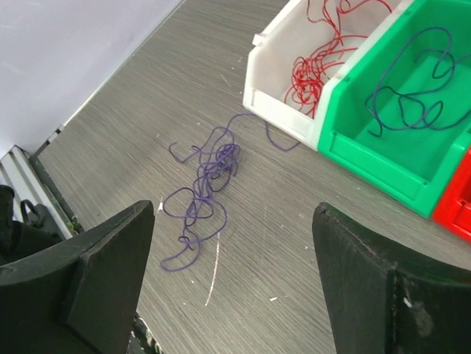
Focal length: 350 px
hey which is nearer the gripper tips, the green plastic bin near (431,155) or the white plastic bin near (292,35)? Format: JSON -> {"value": "green plastic bin"}
